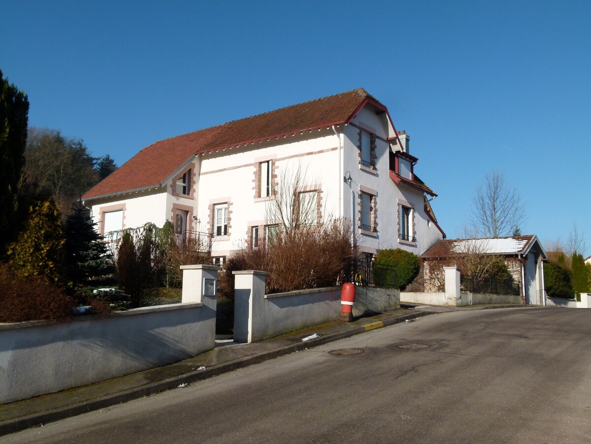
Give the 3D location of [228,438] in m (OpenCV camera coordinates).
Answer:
(-0.71, 2.30, 5.71)

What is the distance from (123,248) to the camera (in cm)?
1165

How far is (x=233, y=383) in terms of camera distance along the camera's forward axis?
851 cm

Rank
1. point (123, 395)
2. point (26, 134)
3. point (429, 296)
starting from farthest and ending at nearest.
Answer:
1. point (429, 296)
2. point (26, 134)
3. point (123, 395)

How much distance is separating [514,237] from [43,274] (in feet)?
86.9

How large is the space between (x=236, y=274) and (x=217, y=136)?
1718cm

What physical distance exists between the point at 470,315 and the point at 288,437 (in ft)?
42.1

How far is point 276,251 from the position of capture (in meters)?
14.7

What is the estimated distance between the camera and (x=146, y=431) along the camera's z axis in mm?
6141

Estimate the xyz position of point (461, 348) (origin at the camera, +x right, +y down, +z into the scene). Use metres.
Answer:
(3.33, 2.52, 10.78)

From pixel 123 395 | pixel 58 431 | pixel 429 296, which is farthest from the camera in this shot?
pixel 429 296

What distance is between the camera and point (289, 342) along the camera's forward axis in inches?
452

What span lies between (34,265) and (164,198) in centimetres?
1694

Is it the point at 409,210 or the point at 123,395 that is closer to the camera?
the point at 123,395

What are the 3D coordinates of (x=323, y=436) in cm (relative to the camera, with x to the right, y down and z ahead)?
(29, 226, 568)

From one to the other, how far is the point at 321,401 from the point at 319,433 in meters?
1.28

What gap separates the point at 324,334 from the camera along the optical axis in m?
12.6

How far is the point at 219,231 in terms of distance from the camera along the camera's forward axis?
25906 mm

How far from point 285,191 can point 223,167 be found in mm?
6306

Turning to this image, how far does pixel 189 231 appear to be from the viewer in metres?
24.9

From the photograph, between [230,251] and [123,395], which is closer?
[123,395]

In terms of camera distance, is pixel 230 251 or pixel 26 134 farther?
pixel 230 251

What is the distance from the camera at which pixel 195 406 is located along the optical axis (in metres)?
7.16
